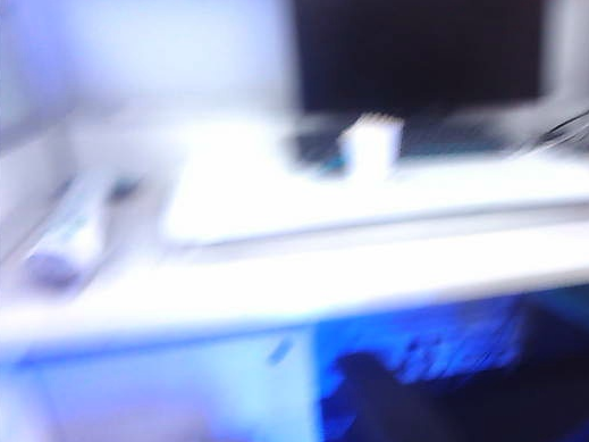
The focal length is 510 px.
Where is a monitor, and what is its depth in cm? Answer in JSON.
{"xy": [390, 55], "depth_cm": 105.5}
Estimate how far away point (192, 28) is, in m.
1.085
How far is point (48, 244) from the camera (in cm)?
61.0
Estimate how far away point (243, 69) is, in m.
1.140
